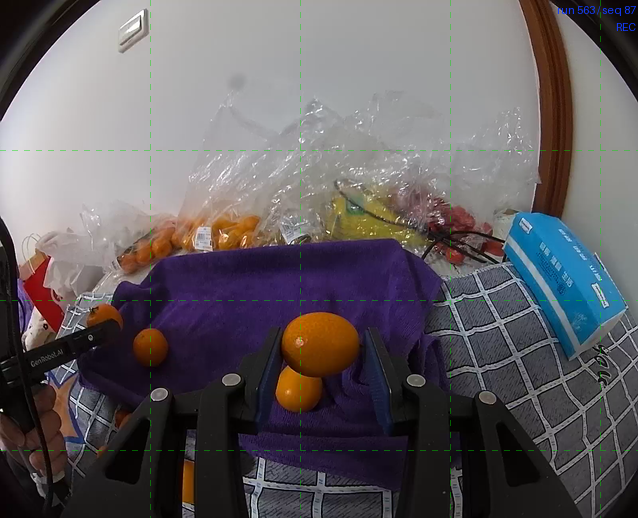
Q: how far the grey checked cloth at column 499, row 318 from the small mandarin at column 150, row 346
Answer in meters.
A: 0.332 m
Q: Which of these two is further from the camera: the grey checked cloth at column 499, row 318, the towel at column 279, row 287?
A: the towel
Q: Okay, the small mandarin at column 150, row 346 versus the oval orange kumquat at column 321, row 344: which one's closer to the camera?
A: the oval orange kumquat
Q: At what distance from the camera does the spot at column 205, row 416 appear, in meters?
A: 0.057 m
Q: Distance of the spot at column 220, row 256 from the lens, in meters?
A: 0.291 m
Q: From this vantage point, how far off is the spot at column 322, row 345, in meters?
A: 0.103 m
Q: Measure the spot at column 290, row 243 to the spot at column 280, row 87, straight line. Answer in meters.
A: 0.255 m
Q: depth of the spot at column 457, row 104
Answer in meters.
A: 0.292 m
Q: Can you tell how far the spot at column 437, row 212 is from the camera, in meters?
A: 0.272 m
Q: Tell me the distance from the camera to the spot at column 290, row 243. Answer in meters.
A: 0.310 m
